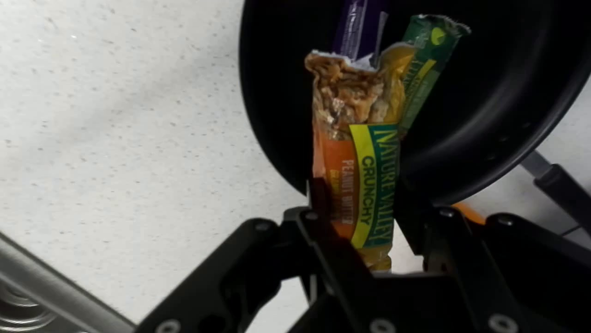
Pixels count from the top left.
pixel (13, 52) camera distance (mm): 237
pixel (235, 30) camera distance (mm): 258
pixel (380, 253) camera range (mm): 162
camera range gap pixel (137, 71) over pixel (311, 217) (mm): 135
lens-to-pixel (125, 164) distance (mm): 293
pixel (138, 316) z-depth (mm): 385
